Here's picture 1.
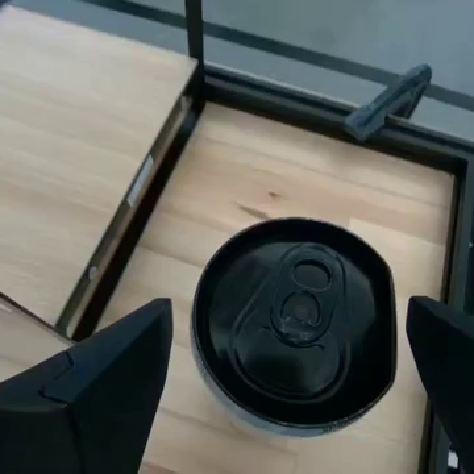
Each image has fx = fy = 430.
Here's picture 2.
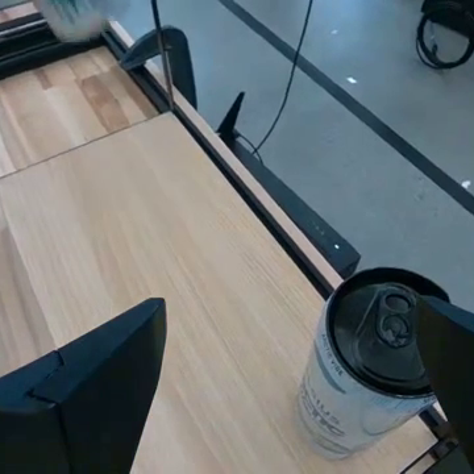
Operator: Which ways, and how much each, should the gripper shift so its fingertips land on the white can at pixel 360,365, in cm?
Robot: right 2.9, then down 4.4, then forward 3.5
